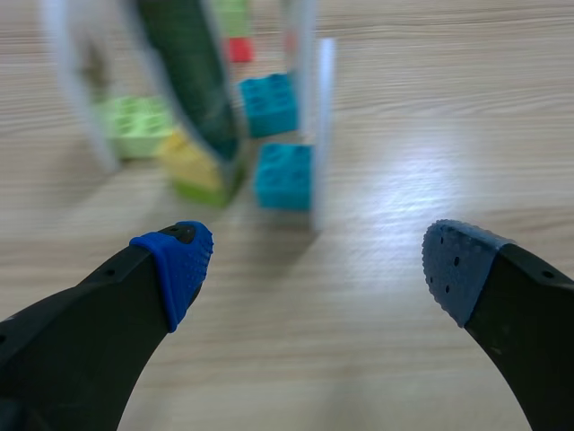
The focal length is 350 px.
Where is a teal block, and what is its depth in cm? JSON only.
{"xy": [284, 176], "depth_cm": 19.5}
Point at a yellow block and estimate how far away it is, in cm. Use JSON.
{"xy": [190, 166], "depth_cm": 18.7}
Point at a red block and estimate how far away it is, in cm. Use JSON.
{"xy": [239, 48], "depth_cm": 25.7}
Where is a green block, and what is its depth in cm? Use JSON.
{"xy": [134, 126], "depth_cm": 21.0}
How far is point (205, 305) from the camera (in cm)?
18.0
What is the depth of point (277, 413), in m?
0.157
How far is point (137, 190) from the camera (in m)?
0.214
